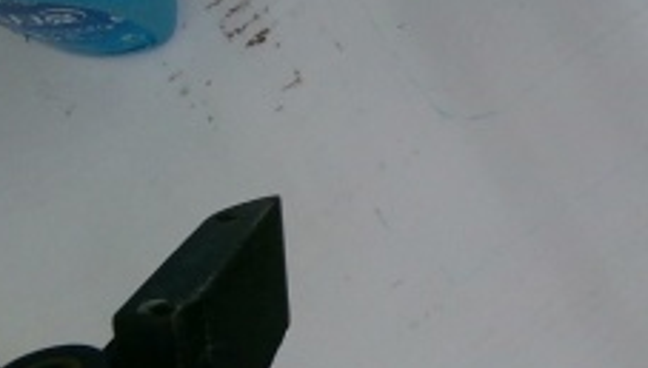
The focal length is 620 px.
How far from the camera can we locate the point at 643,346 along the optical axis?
355 millimetres

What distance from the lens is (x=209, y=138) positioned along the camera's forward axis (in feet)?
1.262

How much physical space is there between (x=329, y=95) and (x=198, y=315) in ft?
1.014

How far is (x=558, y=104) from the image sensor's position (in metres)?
0.362

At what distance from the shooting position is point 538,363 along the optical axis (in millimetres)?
362

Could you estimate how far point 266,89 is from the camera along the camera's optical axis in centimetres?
38.1

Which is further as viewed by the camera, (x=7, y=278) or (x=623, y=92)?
(x=7, y=278)

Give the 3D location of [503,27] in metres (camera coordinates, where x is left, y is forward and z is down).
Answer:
(-0.109, 0.365, -0.095)

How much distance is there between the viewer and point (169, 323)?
0.234ft

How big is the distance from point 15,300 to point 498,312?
286 millimetres

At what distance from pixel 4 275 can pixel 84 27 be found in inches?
6.43

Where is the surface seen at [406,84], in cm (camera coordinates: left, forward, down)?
(-5.0, 37.2, -6.0)

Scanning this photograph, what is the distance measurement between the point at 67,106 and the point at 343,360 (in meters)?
0.222

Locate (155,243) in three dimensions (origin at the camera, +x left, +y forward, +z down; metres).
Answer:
(0.097, 0.388, 0.036)

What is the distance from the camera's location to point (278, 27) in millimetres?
381

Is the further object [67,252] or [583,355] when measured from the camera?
[67,252]

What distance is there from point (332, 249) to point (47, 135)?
0.180 meters

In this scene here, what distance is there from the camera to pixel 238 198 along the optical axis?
1.254ft

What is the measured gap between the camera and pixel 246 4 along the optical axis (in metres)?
0.383

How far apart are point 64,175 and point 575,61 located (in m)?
0.312

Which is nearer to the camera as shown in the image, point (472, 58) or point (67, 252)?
point (472, 58)
